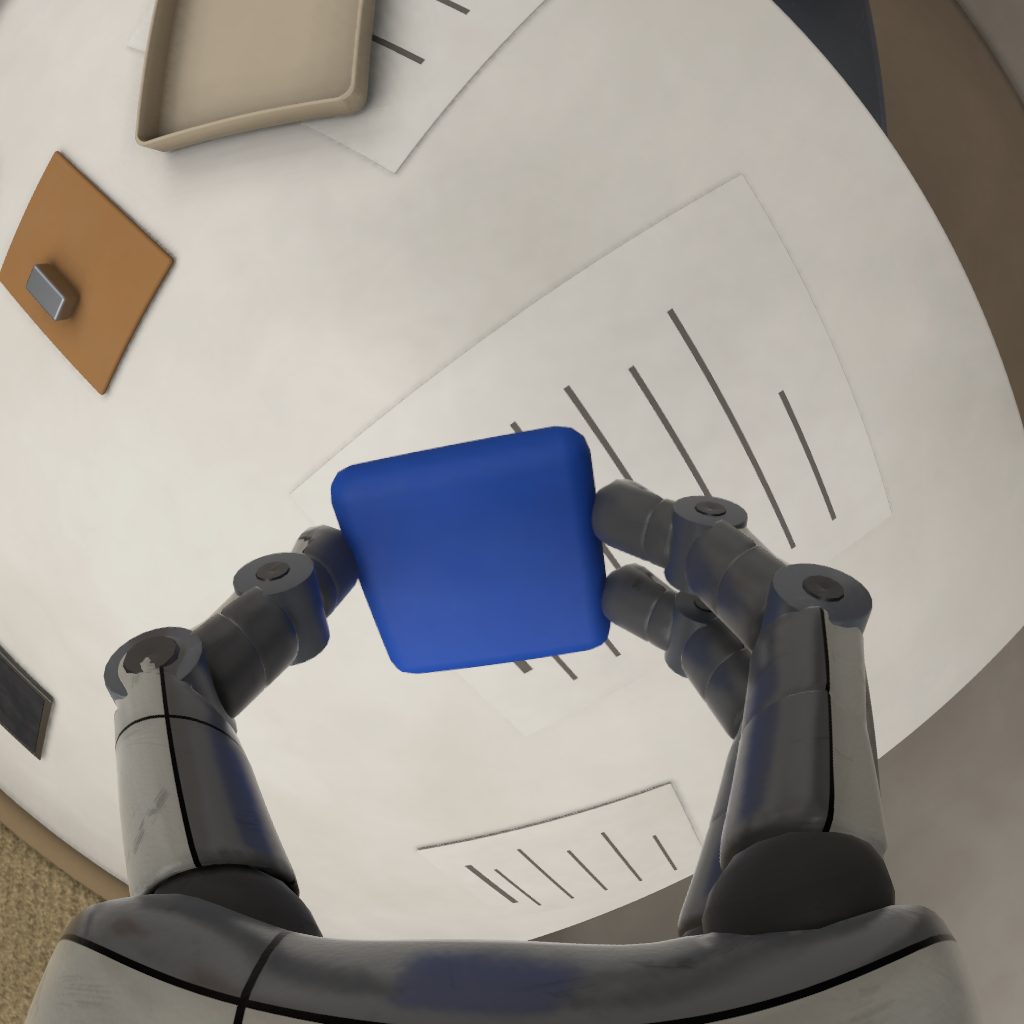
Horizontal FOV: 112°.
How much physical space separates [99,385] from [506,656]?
14.42 inches

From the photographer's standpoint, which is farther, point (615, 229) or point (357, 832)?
point (357, 832)

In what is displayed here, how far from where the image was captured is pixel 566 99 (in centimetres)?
23.7

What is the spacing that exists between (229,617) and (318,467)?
0.258 meters

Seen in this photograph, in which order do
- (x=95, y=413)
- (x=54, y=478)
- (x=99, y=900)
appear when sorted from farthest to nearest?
1. (x=99, y=900)
2. (x=54, y=478)
3. (x=95, y=413)

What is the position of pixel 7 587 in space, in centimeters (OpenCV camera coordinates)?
(-54.9, 8.2, 37.8)

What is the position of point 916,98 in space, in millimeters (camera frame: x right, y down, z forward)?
(982, -1004, 709)

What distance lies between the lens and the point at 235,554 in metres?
0.356

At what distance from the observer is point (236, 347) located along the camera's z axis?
0.295 metres

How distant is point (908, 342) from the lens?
0.289 m

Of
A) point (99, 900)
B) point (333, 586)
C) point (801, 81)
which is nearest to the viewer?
point (333, 586)

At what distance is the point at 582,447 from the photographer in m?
0.112

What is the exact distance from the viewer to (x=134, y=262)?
0.261 metres

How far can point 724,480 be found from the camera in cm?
33.1

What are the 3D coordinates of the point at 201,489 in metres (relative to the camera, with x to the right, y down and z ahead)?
(-0.225, -0.016, 0.335)

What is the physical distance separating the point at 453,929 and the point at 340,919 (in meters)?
0.184

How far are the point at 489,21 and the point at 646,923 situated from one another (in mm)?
2347

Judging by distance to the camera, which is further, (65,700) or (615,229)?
(65,700)

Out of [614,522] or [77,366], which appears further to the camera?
[77,366]

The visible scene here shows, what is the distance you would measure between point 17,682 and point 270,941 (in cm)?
75.0

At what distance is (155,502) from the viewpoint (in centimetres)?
33.9

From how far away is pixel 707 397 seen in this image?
30.9 cm

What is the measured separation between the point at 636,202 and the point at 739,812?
0.308 meters
